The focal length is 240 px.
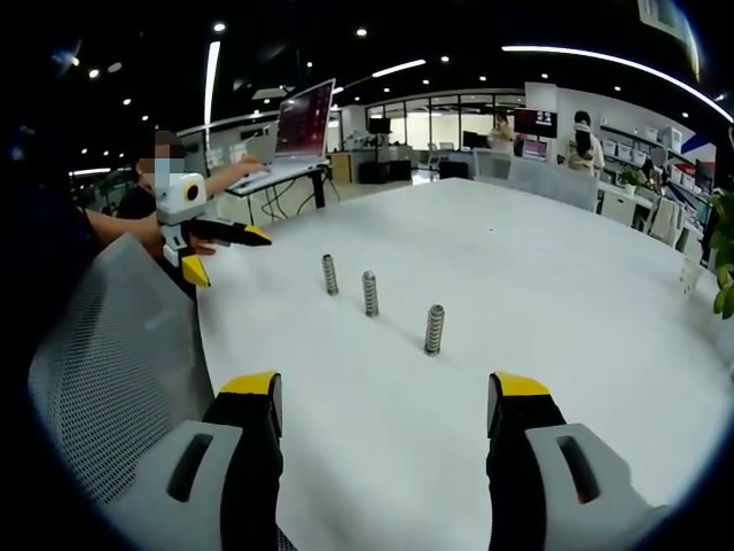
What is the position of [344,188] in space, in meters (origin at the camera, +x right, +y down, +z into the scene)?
(-0.643, -1.626, 4.626)

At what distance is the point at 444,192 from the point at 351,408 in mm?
858

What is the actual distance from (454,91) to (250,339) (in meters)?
6.594

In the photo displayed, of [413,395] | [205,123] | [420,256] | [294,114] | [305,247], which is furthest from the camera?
[205,123]

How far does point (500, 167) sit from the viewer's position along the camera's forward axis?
2.084 m

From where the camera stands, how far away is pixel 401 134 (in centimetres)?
557.4

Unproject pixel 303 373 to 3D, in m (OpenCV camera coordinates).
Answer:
(-0.073, 0.102, 0.219)

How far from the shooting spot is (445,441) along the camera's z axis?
0.150 m

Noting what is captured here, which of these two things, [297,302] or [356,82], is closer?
[297,302]

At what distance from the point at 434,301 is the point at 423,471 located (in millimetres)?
212

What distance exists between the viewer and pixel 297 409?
0.182 meters

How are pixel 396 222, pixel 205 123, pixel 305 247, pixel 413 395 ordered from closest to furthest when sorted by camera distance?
pixel 413 395
pixel 305 247
pixel 396 222
pixel 205 123

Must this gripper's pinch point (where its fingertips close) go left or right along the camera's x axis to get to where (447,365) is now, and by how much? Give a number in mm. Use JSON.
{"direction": "right", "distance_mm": 65}

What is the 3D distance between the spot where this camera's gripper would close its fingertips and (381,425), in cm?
7.7

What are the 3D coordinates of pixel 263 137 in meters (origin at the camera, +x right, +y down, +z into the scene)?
(-2.688, -3.152, 4.675)

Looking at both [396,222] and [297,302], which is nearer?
[297,302]

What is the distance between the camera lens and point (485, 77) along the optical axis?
397.0cm

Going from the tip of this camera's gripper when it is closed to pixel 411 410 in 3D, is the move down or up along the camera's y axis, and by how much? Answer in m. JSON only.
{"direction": "down", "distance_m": 0.056}

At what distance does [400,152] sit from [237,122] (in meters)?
4.044

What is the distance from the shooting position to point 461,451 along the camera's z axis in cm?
14.0

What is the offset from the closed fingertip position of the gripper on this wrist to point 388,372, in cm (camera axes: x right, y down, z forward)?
(0.7, 3.5, 9.2)

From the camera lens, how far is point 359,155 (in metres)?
5.021

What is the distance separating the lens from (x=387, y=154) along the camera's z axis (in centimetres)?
514.4

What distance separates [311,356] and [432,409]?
13.4cm

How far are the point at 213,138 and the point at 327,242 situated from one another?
6033mm

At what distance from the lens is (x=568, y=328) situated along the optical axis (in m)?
0.231

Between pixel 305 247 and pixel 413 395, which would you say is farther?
pixel 305 247
